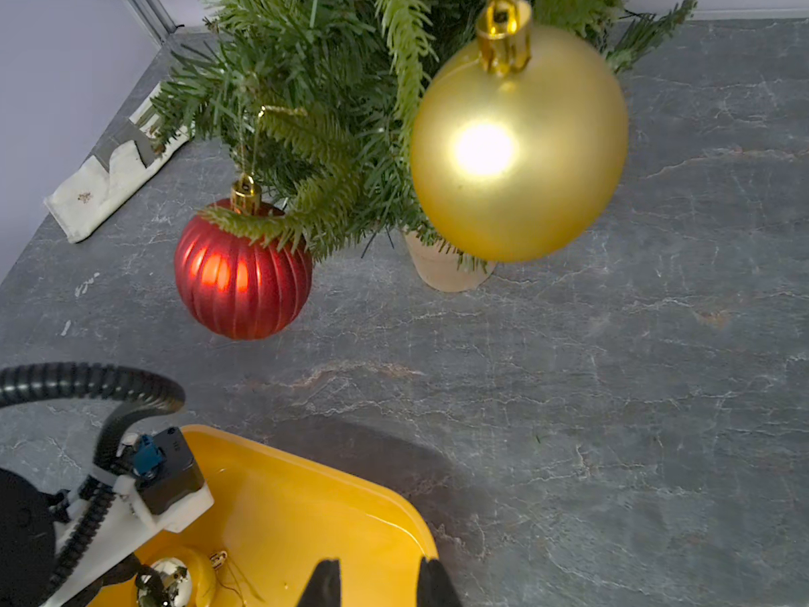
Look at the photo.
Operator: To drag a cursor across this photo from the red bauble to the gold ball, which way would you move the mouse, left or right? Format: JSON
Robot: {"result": "right"}
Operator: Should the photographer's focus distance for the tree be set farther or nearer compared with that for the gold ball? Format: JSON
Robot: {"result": "farther"}
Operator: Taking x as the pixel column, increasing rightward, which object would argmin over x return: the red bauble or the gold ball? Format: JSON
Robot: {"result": "the red bauble"}
